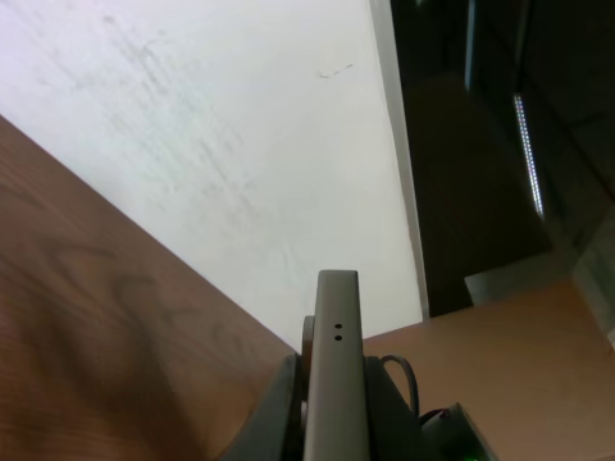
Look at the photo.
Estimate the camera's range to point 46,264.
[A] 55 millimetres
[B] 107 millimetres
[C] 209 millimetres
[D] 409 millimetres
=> [D]
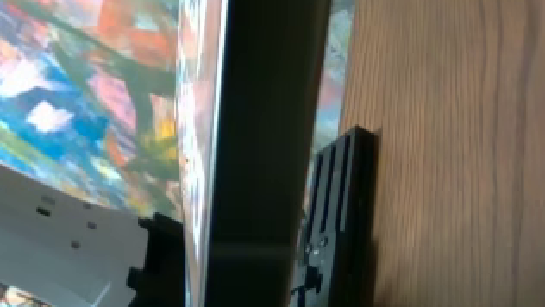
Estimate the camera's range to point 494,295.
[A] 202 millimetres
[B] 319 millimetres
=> [B]
